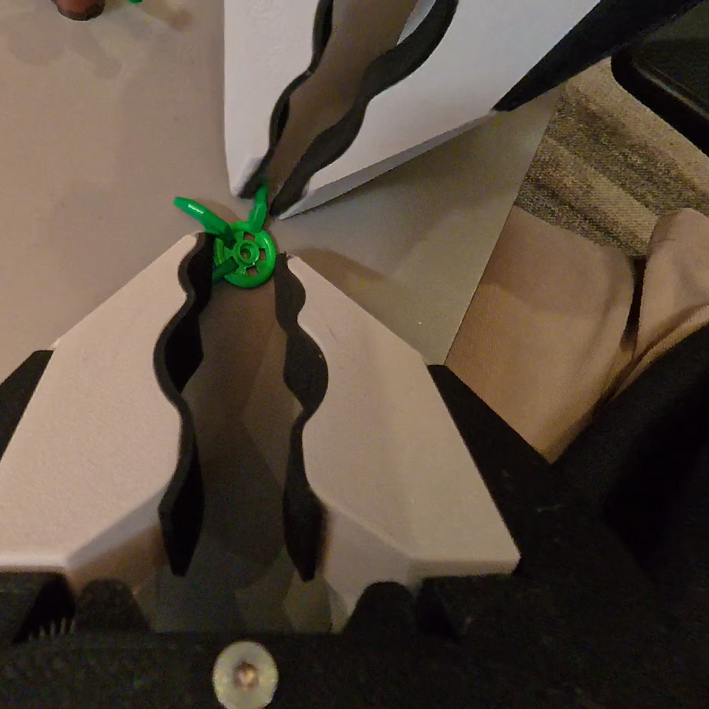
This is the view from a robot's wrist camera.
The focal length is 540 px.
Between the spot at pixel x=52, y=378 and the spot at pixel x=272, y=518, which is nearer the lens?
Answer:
The spot at pixel x=52, y=378 sits closer.
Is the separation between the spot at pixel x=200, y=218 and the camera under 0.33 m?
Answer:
yep
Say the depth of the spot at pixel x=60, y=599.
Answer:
It's roughly 0.059 m from the lens.
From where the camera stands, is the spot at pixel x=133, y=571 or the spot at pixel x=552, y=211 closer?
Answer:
the spot at pixel x=133, y=571
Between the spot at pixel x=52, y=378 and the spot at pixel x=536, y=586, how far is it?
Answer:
About 0.074 m, straight-line.
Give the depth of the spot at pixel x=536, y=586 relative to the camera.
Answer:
The spot at pixel x=536, y=586 sits about 0.069 m away.
